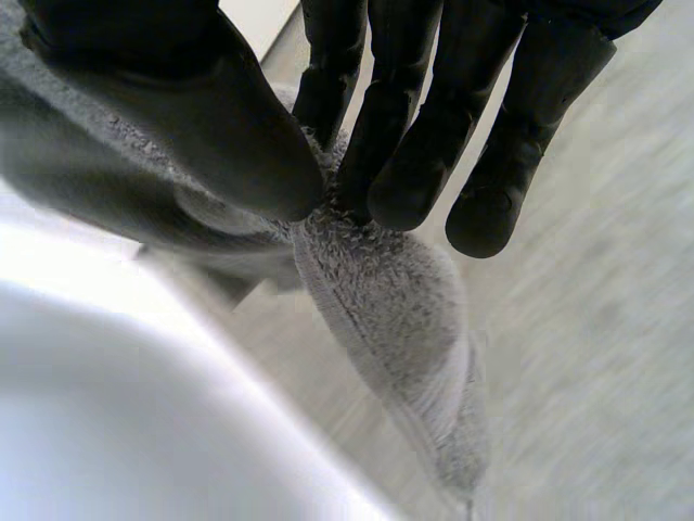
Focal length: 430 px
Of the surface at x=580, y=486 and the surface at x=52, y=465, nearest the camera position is the surface at x=52, y=465.
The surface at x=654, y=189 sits 54.6 cm from the camera.
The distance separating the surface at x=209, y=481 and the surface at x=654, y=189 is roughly 64.0 cm.
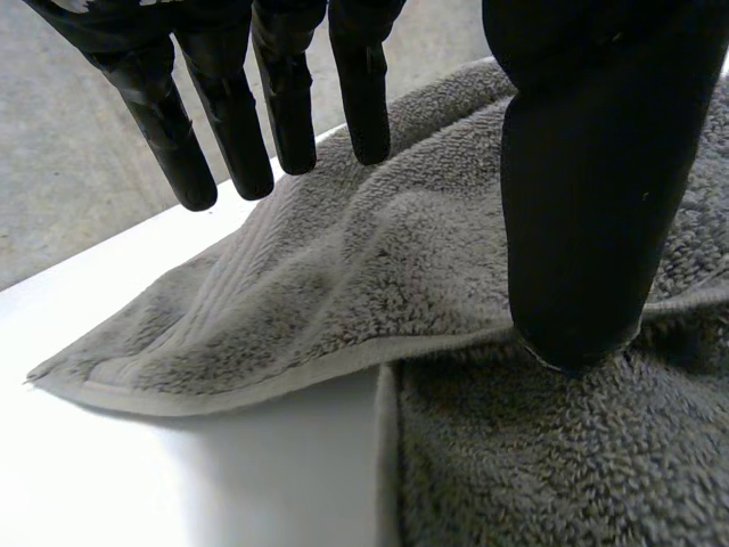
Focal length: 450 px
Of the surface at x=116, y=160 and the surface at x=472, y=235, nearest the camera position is the surface at x=472, y=235.
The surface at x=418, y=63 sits 79.1 cm from the camera.
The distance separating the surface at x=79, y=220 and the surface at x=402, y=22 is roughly 59.0 cm.
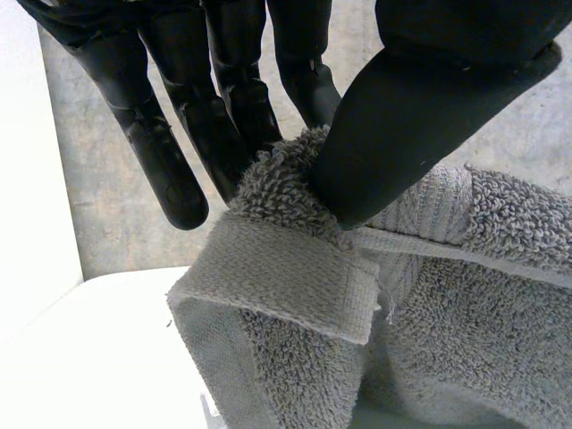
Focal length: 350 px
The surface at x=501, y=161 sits 71.2 cm from the camera.
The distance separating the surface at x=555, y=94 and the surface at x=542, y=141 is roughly 9.5 cm.
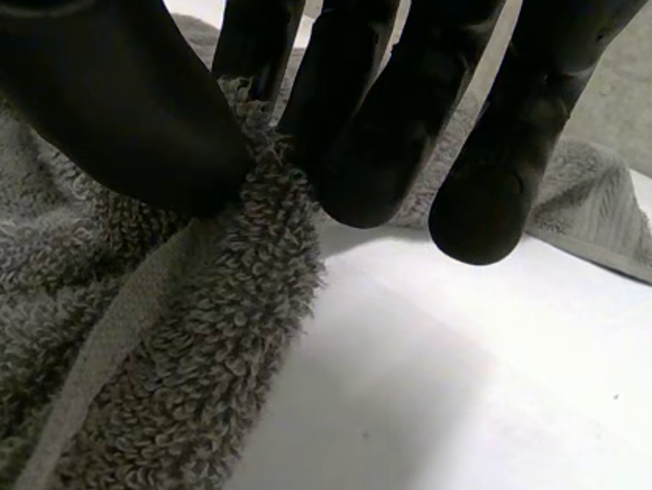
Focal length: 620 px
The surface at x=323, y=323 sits 19.9 cm from the camera.
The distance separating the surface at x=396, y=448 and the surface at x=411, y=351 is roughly 4.7 cm.
